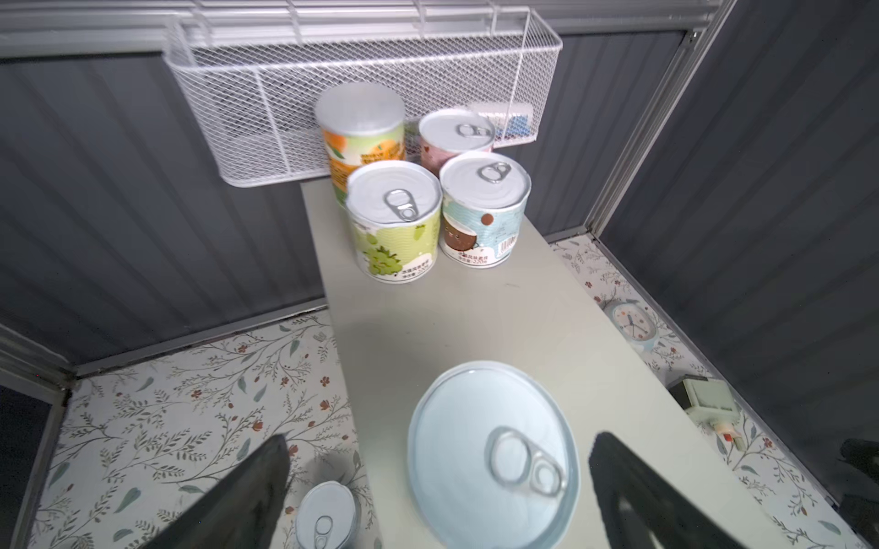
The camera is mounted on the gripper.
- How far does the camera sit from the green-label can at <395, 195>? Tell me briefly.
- That's 0.237 m.
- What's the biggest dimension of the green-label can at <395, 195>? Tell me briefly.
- That's around 0.097 m.
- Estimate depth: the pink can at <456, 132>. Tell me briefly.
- Approximately 0.298 m.
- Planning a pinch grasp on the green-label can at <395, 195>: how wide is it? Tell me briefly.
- 0.067 m wide.
